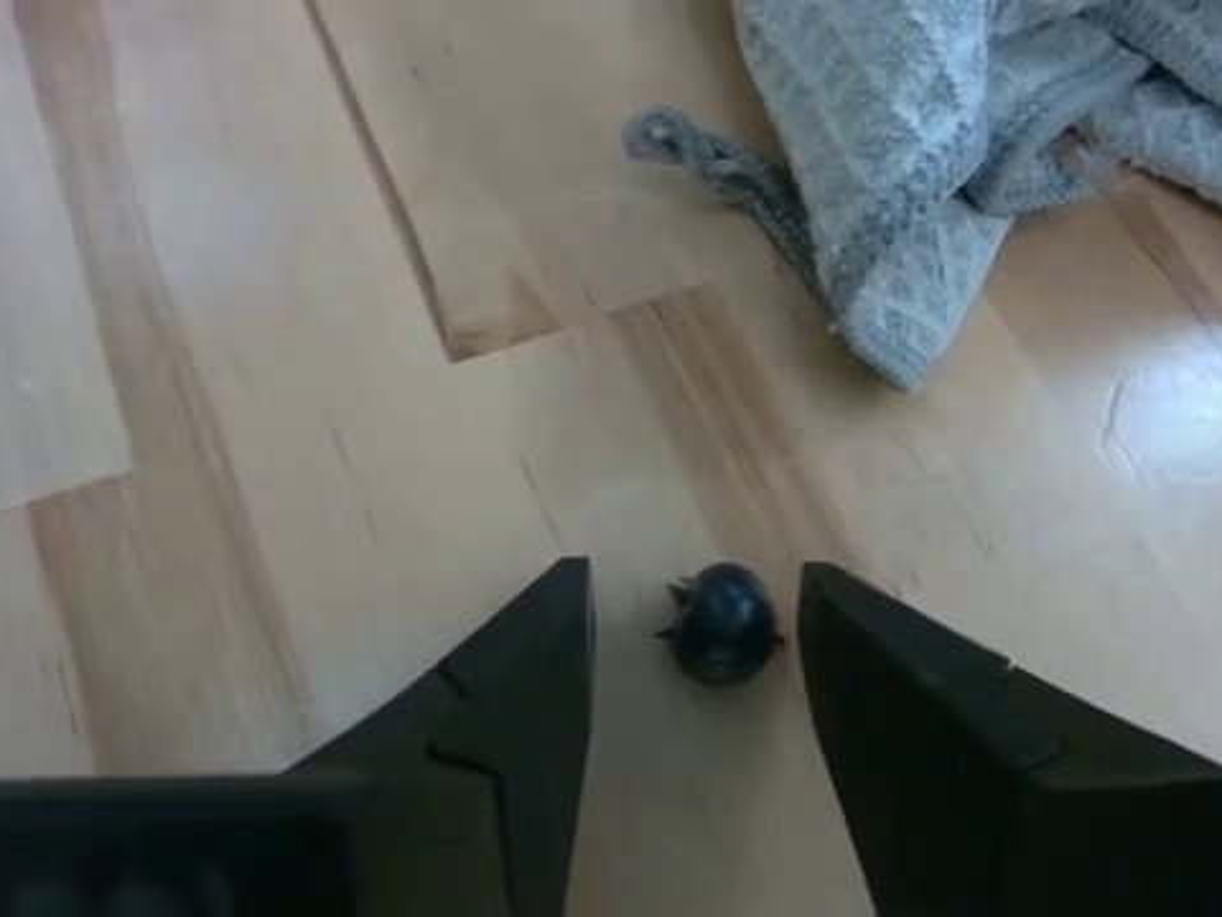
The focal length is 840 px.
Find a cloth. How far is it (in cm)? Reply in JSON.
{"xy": [955, 105], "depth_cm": 9.7}
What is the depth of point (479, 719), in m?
0.07
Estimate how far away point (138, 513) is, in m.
0.11
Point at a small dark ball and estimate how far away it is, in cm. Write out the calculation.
Pixel: (724, 638)
Endpoints: (695, 579), (745, 679)
Size in pixels = √((745 - 695)² + (679 - 579)²) = 112 px
Real size ≈ 1.5 cm
Distance = focal length · real size / size in pixels = 840 · 1.5 / 112 = 11.2 cm
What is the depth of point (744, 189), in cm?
13.6
